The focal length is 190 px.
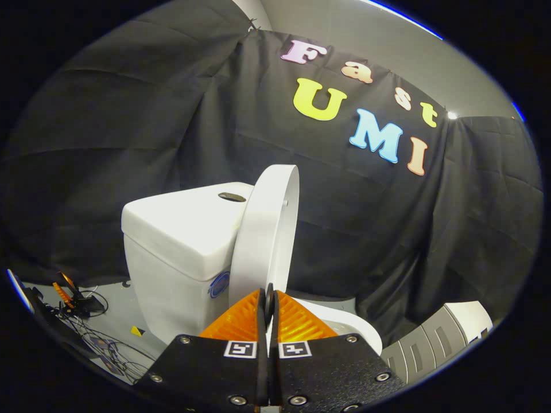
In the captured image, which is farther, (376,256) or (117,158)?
(376,256)

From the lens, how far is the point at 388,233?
1.06 metres

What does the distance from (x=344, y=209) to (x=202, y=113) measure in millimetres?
1035

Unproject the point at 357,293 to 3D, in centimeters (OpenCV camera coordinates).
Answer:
(61.4, 72.9, 115.6)

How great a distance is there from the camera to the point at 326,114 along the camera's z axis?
3.235 feet

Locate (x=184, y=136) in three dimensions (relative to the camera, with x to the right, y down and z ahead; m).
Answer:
(-0.523, -0.474, 0.931)

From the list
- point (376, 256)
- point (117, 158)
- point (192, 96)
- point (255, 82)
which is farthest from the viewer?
point (376, 256)

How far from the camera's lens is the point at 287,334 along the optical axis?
0.257 feet

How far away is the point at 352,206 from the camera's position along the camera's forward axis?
103.7cm

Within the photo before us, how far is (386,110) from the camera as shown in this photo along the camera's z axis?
3.212ft

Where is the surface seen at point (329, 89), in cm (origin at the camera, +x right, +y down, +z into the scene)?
(35.3, -88.9, 97.0)

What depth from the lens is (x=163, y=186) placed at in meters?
0.89

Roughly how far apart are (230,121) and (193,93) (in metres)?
0.32

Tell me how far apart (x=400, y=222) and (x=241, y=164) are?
42.83 inches

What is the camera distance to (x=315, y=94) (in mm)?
975

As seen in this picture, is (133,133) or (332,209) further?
(332,209)

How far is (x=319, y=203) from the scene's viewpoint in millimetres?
1037

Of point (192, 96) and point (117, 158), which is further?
point (192, 96)

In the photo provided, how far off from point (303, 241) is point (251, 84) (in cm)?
115.3

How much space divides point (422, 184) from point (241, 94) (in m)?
1.35

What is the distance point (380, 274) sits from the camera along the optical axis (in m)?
1.10

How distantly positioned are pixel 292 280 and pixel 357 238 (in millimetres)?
515

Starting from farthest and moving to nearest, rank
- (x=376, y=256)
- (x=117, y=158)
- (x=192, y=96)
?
(x=376, y=256), (x=192, y=96), (x=117, y=158)
